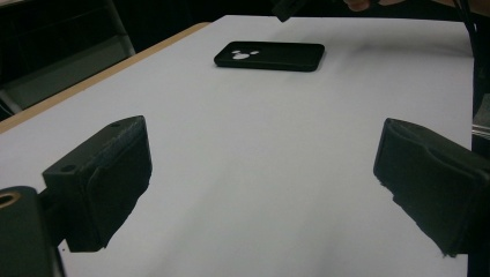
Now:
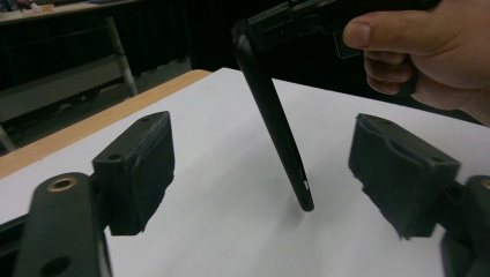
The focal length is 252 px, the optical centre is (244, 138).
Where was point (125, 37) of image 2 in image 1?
[124, 18]
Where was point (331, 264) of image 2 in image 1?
[328, 117]
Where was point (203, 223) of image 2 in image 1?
[226, 107]
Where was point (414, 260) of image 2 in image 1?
[393, 108]
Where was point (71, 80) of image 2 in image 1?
[79, 62]
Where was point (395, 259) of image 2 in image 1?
[379, 109]
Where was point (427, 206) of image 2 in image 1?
on the gripper
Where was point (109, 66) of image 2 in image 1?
[113, 46]
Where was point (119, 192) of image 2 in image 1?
on the gripper
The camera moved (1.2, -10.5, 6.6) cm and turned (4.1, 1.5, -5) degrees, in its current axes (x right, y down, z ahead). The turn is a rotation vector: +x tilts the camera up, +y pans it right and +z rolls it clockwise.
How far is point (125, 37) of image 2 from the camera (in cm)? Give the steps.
Same point in image 1: (124, 18)
Lens distortion: small
Corrected for the turn = (124, 18) rotated by (-4.1, -1.5, 5) degrees = (130, 28)
Shift in y = 28 - 37 = -9 px, too small to triangulate
Depth ≈ 207.3 cm
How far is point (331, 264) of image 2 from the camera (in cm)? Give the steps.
Same point in image 1: (328, 117)
Lens distortion: small
Corrected for the turn = (328, 117) rotated by (-4.1, -1.5, 5) degrees = (321, 142)
Shift in y = 142 - 264 = -122 px
Pixels from centre = 142 - 138 = 4 px
Depth = (focal length · move down - pixels from centre · move ahead) / shift = (252 · (-10.5) - 4 · 6.6) / (-122) = (-2646 - 26.4) / (-122) = -2672.4 / (-122) = 21.9 cm
